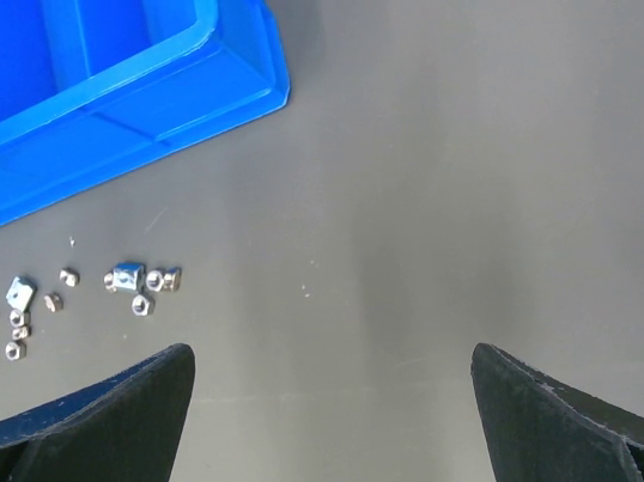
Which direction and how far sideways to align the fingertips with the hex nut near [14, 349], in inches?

9.4 in left

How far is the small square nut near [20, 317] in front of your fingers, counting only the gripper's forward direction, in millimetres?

approx. 122 mm

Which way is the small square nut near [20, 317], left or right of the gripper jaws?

left

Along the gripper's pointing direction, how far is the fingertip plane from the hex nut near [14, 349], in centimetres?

approx. 10.7 cm

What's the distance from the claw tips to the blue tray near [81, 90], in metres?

approx. 0.173 m

